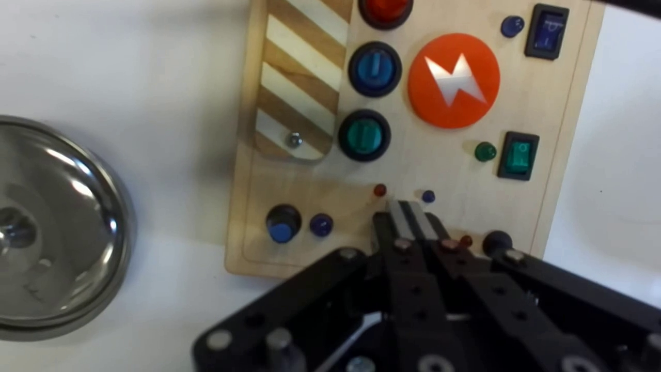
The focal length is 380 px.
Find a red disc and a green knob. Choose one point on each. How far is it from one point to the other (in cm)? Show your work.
Red disc: at (454, 82), depth: about 16.0 cm
Green knob: at (364, 135), depth: about 16.0 cm
Gap in the image plane: about 4.4 cm
Depth gap = 16.0 - 16.0 = 0.0 cm
Distance = sqrt(gap in the image plane^2 + depth gap^2) = sqrt(4.4^2 + 0.0^2) = 4.4 cm
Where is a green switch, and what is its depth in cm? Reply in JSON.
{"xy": [519, 156], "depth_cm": 16.9}
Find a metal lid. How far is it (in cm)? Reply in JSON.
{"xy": [57, 228], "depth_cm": 16.1}
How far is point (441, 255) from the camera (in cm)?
12.4
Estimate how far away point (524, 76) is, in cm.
16.4
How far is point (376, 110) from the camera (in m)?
0.163
